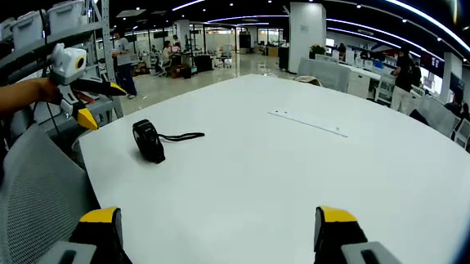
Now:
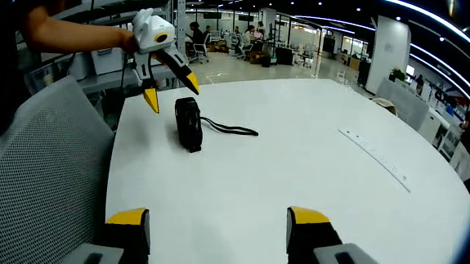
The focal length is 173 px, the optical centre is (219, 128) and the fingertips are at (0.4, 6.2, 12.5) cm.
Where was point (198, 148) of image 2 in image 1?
[163, 158]
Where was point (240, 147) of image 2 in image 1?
[194, 148]
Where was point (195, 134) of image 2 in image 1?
[157, 147]
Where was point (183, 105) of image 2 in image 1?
[140, 127]
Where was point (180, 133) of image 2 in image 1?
[142, 152]
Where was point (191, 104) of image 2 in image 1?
[147, 124]
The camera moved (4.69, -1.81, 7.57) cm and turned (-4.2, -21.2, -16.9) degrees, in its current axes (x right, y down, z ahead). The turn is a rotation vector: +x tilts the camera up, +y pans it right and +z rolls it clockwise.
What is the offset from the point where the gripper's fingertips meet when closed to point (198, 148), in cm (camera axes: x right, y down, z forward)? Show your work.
Same point in image 1: (163, 158)
Lens distortion: too large to triangulate
Estimated depth ≈ 33.9 cm
Right of the camera ≈ -4.3 cm
Down from the camera ≈ 4.0 cm
From the fingertips = (right, down, depth) - fingertips = (-4.3, 4.0, 33.9) - (0.4, 6.2, 12.5) = (-4.7, -2.2, 21.4) cm
Between the fingers? no
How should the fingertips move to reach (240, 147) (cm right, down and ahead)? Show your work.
Same point in image 1: (194, 148)
Lens distortion: small
With the camera's turn undone = (194, 148) rotated by (4.2, 21.2, 16.9) degrees = (255, 137)
Shift in x = 255 - 240 = 15 px
Pixels from centre = 255 - 219 = 36 px
Depth = (focal length × move right - pixels from centre × move ahead) / shift = (173 × 4.69 - 36 × 7.57) / 15 = (811.37 - 272.52) / 15 = 538.85 / 15 = 35.9 cm
Right of the camera = (x - centre x) × depth / focal length = (240 - 219) × 35.9 / 173 = 4.4 cm
Down from the camera = (y - centre y) × depth / focal length = (147 - 128) × 35.9 / 173 = 3.9 cm
From the fingertips = (right, down, depth) - fingertips = (4.4, 3.9, 35.9) - (0.4, 6.2, 12.5) = (4.0, -2.3, 23.4) cm
Between the fingers? no
